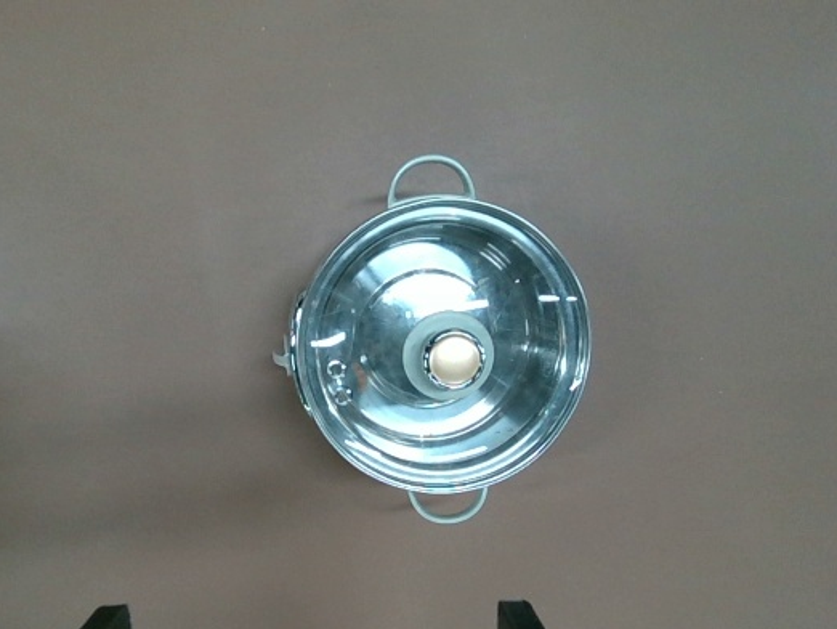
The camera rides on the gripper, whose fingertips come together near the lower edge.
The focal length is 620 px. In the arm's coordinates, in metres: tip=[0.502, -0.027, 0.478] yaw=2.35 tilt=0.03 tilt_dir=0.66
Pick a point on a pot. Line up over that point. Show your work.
Pot: at (436, 353)
Going straight down, the gripper lands at: (341, 396)
Error right in the picture ≈ 0.072 m
Error up in the picture ≈ 0.039 m
Picture right, in the arm's axes = (cos(yaw), sin(yaw)) = (cos(2.35), sin(2.35)) = (-0.703, 0.711)
Picture up, in the arm's axes = (-sin(yaw), cos(yaw)) = (-0.711, -0.703)
Move = error right × picture right + error up × picture up = 0.072 × (-0.703, 0.711) + 0.039 × (-0.711, -0.703) = (-0.078, 0.024) m
Target = tip + move = (0.502, -0.027) + (-0.078, 0.024) = (0.424, -0.003) m
Length of the move = √((-0.078)² + 0.024²) = 0.082 m
Lined up before moving (within 0.02 m)? 0.082 ≥ 0.02, so no
